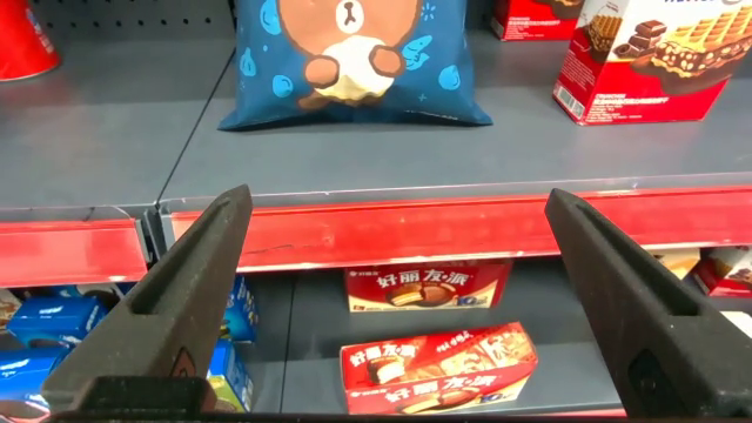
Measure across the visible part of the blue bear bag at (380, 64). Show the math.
Actual size: about 17.4 cm
Edges: (235, 64), (471, 64)
Size in pixels = 471 - 235 = 236 px
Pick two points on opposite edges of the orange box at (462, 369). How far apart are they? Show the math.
Actual size: about 24.8 cm
Edges: (345, 386), (537, 359)
Size in pixels = sqrt((537 - 345)^2 + (386 - 359)^2) = 194 px
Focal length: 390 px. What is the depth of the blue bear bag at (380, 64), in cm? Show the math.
Distance = focal length * actual size / size in pixels = 390 * 17.4 / 236 = 28.8 cm
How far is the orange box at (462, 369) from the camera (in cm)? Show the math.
Distance = focal length * actual size / size in pixels = 390 * 24.8 / 194 = 49.9 cm
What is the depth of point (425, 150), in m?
0.283
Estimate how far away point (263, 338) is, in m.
0.640
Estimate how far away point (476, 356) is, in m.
0.498
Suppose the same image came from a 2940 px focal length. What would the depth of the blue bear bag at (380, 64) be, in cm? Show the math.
Distance = focal length * actual size / size in pixels = 2940 * 17.4 / 236 = 216.8 cm
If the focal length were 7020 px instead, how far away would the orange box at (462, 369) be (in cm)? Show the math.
Distance = focal length * actual size / size in pixels = 7020 * 24.8 / 194 = 897.4 cm
